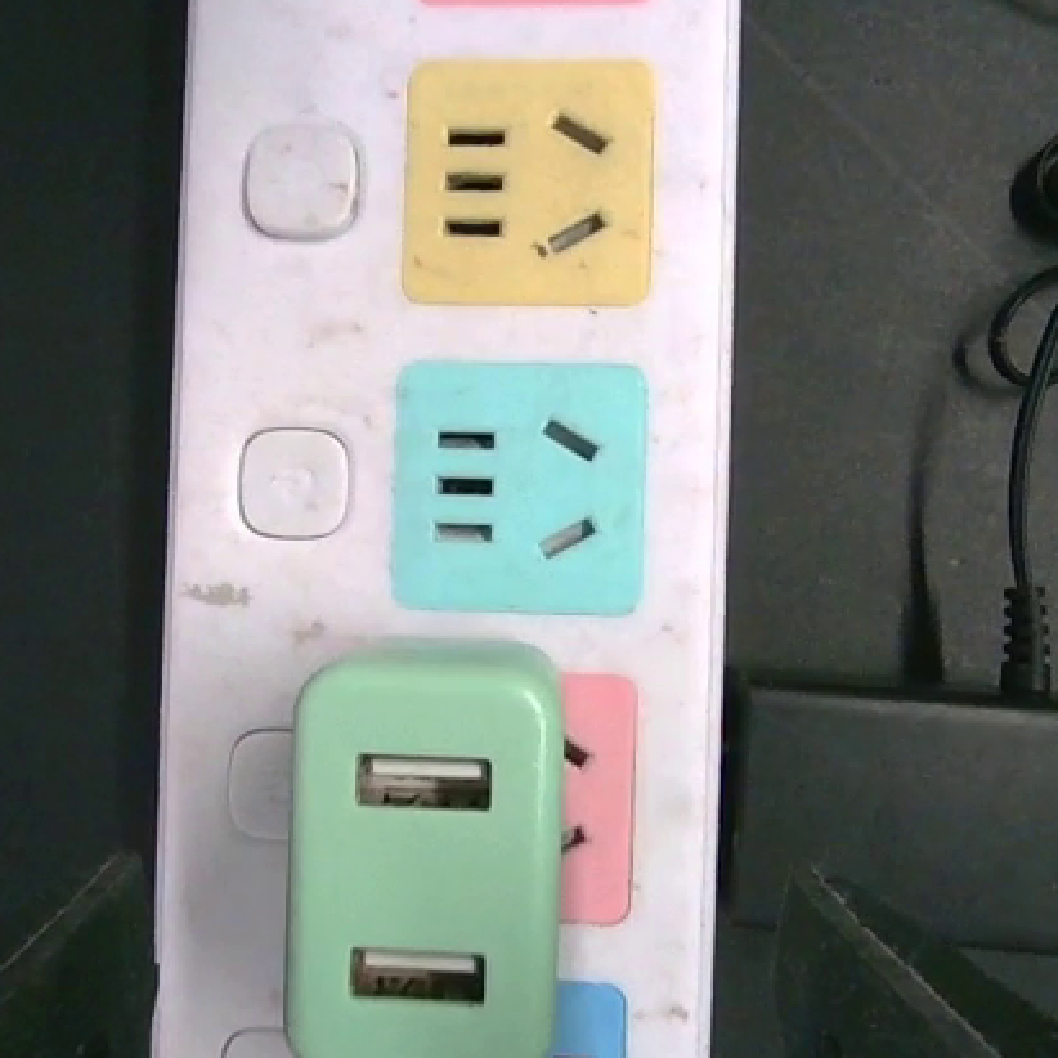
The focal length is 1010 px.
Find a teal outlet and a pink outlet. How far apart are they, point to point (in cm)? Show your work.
Teal outlet: pixel (518, 456), depth: about 13.8 cm
Pink outlet: pixel (598, 701), depth: about 13.7 cm
Difference in the image plane: about 3.5 cm
Depth difference = 13.8 - 13.7 = 0.1 cm
Distance = sqrt(difference in the image plane^2 + depth difference^2) = sqrt(3.5^2 + 0.1^2) = 3.5 cm
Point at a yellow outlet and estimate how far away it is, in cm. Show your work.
Location: (529, 155)
Edge pixels: (408, 184), (652, 184)
Size in pixels = 652 - 408 = 244 px
Physical size: about 3.3 cm
Depth = focal length * physical size / size in pixels = 1010 * 3.3 / 244 = 13.7 cm
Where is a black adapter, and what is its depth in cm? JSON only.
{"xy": [953, 804], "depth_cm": 13.8}
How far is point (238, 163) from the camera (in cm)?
14.1
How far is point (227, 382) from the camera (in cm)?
14.2
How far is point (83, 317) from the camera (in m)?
0.174
